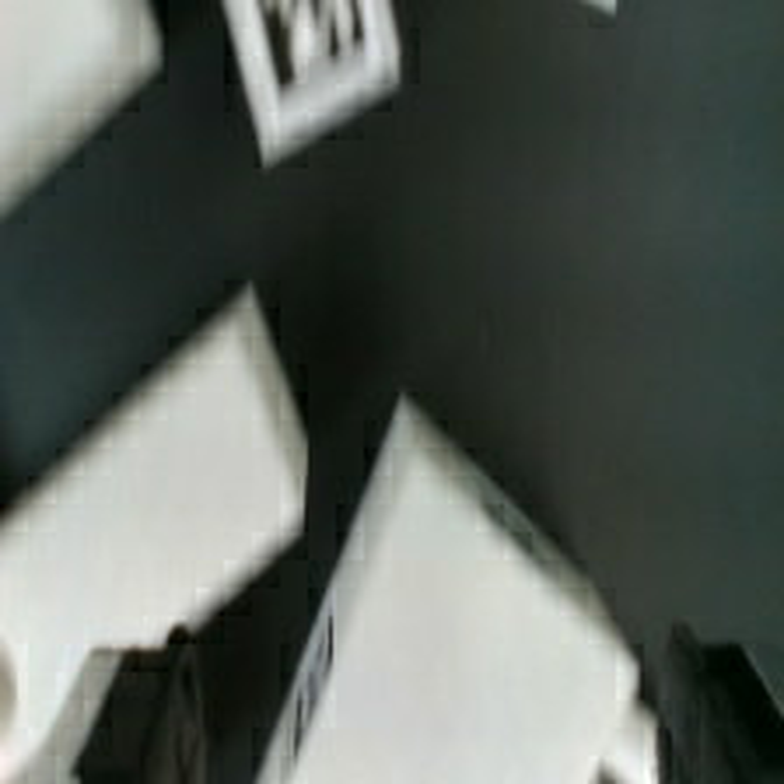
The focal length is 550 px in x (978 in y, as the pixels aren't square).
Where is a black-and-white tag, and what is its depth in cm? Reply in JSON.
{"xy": [309, 68], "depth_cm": 11.1}
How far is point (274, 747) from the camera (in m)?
0.165
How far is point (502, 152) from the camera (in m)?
0.147
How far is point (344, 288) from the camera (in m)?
0.149
